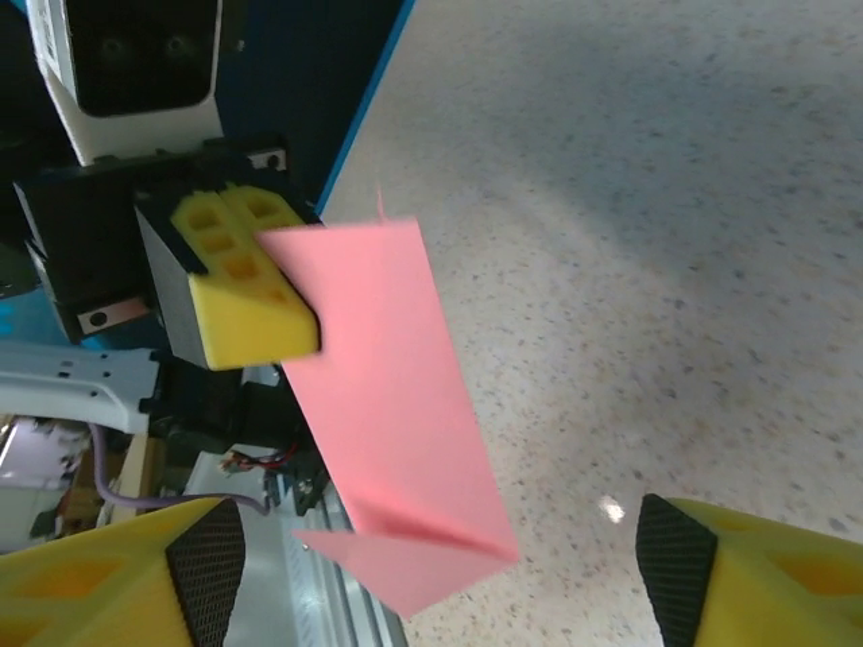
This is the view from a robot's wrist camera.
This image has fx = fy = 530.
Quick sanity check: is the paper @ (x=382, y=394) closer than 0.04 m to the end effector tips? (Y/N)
N

